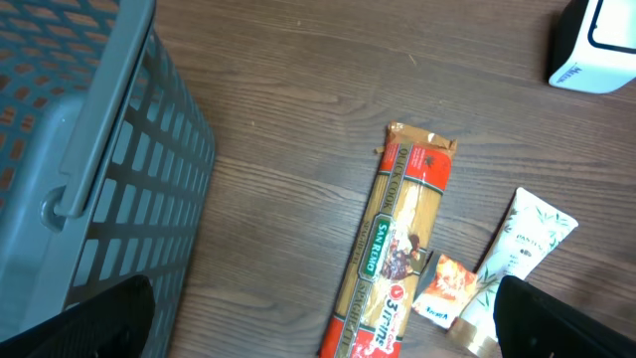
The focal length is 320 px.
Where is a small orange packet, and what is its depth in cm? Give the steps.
Location: (447, 287)
Opposite edges: (428, 318), (459, 263)
Size in pixels = √((459 − 428)² + (318 − 263)²) = 63 px
Actual size ≈ 7.3 cm
Distance = focal length × actual size ÷ size in pixels = 320 × 7.3 ÷ 63 = 37.1 cm
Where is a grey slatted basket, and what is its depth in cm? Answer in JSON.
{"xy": [106, 139], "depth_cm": 16.0}
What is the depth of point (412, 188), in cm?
38.7
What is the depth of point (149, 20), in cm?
17.3
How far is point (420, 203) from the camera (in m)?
0.385
